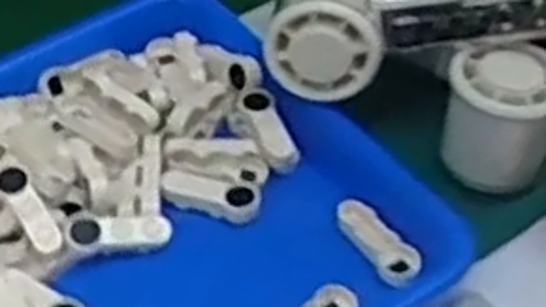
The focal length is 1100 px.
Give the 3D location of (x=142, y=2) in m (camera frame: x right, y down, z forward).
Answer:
(-0.076, -0.087, 0.629)

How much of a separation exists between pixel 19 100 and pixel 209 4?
12.5 cm

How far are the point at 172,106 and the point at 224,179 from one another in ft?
0.164

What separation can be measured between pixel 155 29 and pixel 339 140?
5.11 inches

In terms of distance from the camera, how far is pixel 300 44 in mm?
546

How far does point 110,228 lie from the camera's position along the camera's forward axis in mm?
527

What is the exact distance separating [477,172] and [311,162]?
0.274 ft

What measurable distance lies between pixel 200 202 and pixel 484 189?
5.64 inches

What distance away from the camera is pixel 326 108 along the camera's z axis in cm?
57.2

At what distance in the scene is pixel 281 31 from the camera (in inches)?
21.44

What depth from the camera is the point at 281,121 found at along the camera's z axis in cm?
57.7

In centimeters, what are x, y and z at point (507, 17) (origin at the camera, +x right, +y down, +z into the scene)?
(11.4, -6.6, 54.1)

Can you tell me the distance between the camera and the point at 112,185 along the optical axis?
1.765 feet

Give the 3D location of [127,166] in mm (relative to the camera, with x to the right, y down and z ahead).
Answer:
(-73, 7, 547)

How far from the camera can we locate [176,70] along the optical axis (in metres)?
0.603

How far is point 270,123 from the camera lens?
575mm

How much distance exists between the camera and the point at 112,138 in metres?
0.551
